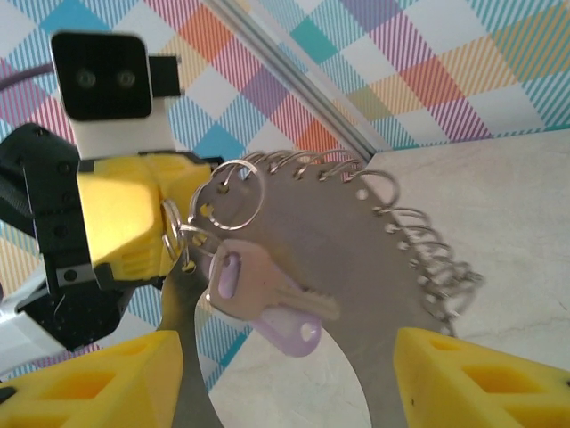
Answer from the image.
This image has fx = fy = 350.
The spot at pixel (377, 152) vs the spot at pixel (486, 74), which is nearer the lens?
The nearer one is the spot at pixel (486, 74).
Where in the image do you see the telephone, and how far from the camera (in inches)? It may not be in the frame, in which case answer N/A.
N/A
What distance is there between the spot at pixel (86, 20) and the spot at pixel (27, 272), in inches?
Looks like 19.5 in.
